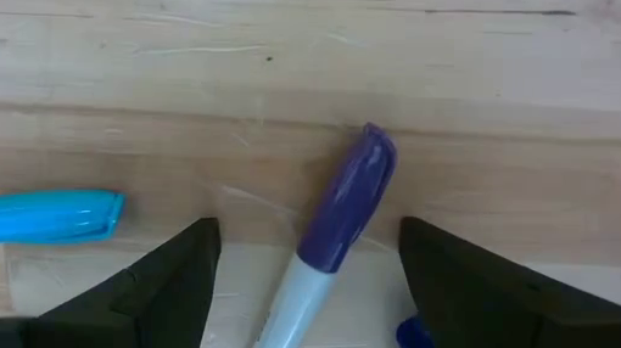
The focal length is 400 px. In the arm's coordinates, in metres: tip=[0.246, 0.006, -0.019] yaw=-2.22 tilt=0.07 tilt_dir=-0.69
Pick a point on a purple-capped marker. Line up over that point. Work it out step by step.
Purple-capped marker: at (357, 189)
Going straight down, the gripper lands at: (308, 230)
Gap right in the image ~ 0.011 m
Gap up in the image ~ 0.016 m
Image right, in the arm's axes = (cos(yaw), sin(yaw)) = (cos(-2.22), sin(-2.22)) = (-0.605, -0.797)
Image up, in the arm's axes = (-sin(yaw), cos(yaw)) = (0.797, -0.605)
Move = gap right * image right + gap up * image up = 0.011 * (-0.605, -0.797) + 0.016 * (0.797, -0.605) = (0.006, -0.018) m
Goal = tip + move = (0.246, 0.006) + (0.006, -0.018) = (0.252, -0.012) m
Distance to move = sqrt(0.006**2 + (-0.018)**2) = 0.019 m
Lined up before the move (within 0.02 m)? 0.019 < 0.02, so yes
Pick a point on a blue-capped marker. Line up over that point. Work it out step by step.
Blue-capped marker: at (45, 217)
Going straight down, the gripper lands at: (308, 230)
Gap right in the image ~ -0.066 m
Gap up in the image ~ 0.008 m
Image right, in the arm's axes = (cos(yaw), sin(yaw)) = (cos(-2.22), sin(-2.22)) = (-0.605, -0.797)
Image up, in the arm's axes = (-sin(yaw), cos(yaw)) = (0.797, -0.605)
Move = gap right * image right + gap up * image up = -0.066 * (-0.605, -0.797) + 0.008 * (0.797, -0.605) = (0.046, 0.048) m
Goal = tip + move = (0.246, 0.006) + (0.046, 0.048) = (0.292, 0.054) m
Distance to move = sqrt(0.046**2 + 0.048**2) = 0.066 m
Lined up before the move (within 0.02 m)? 0.066 >= 0.02, so no
